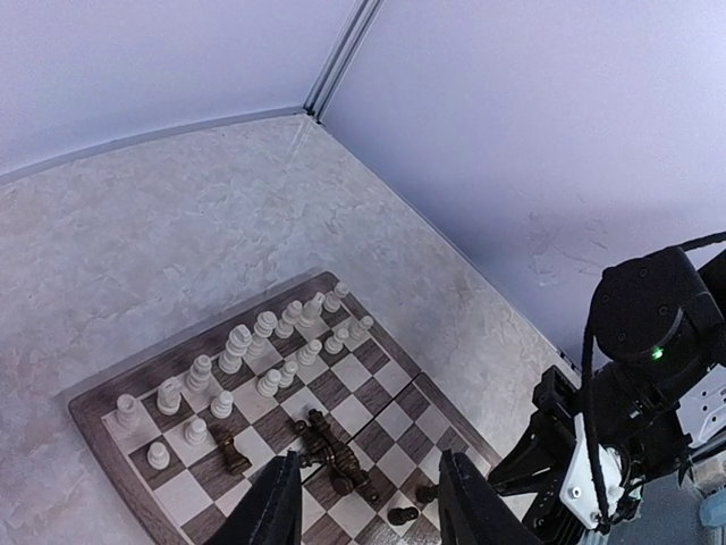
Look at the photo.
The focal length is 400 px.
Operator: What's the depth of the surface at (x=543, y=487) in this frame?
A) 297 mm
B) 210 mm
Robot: B)
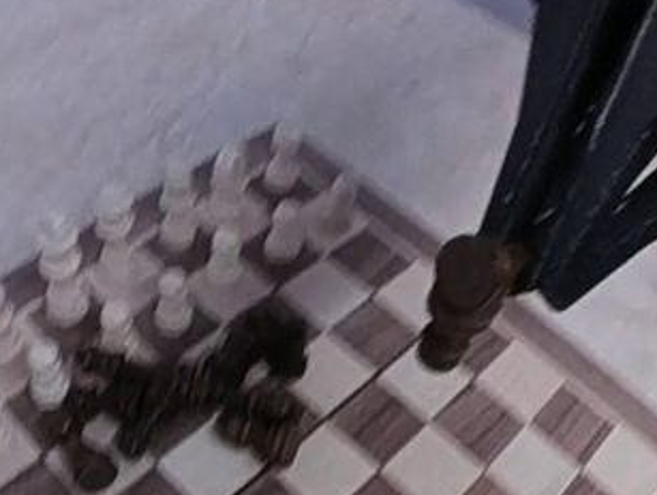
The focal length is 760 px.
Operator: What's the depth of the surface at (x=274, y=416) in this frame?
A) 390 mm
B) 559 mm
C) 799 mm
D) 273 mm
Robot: D)
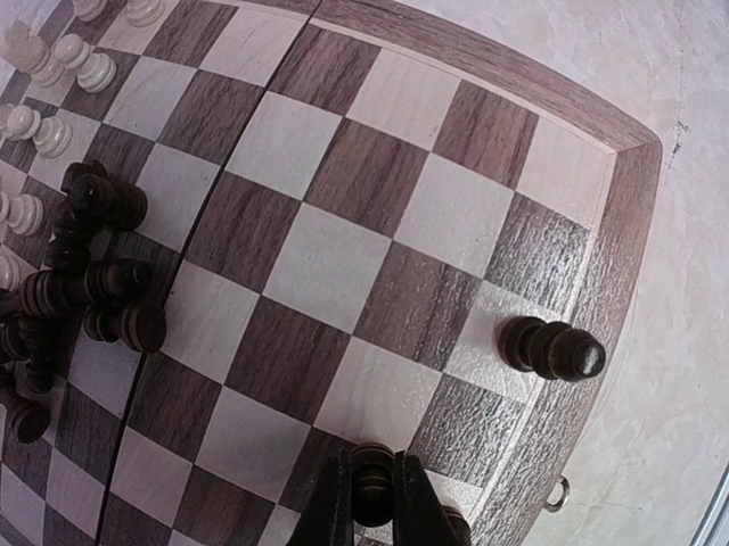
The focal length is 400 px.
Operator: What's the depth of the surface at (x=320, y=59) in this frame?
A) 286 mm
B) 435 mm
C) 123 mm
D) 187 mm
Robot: C)
